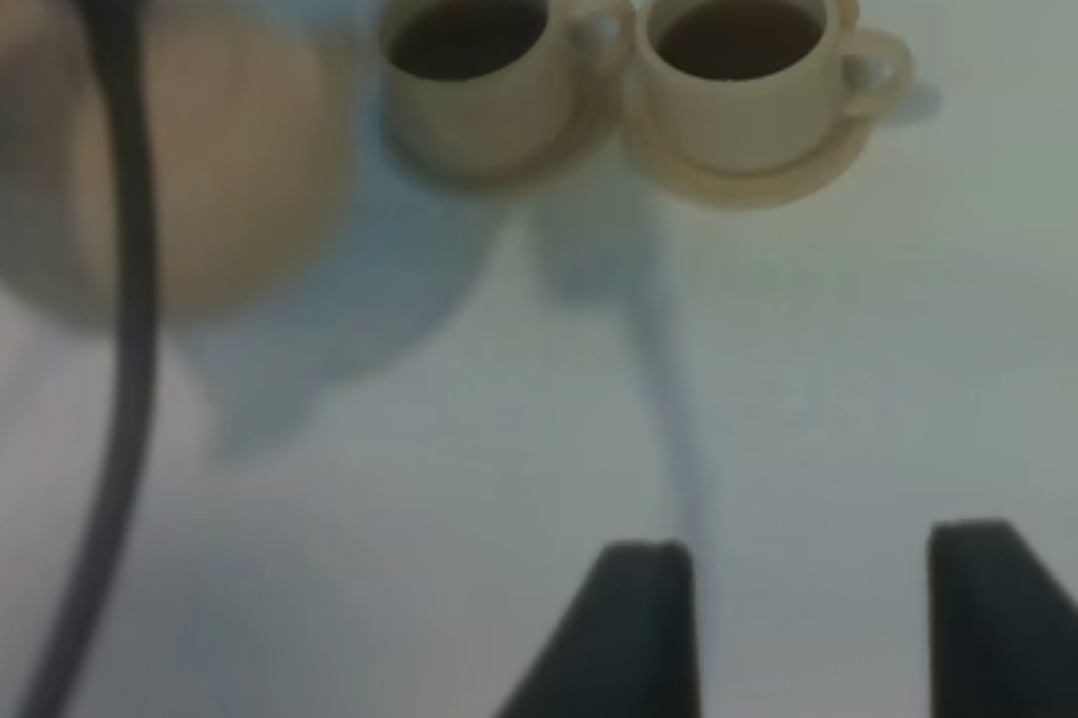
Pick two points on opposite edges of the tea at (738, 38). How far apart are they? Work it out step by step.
Real span: about 4.0 cm
Edge pixels: (661, 38), (820, 38)
Span in the image = 820 - 661 = 159 px
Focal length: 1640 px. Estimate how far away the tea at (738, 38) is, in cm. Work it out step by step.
Depth = focal length * real span / span in the image = 1640 * 4.0 / 159 = 41.3 cm
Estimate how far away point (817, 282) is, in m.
0.403
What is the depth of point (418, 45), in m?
0.424
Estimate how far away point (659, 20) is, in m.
0.410
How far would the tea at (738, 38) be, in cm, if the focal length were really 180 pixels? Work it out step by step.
Depth = focal length * real span / span in the image = 180 * 4.0 / 159 = 4.5 cm
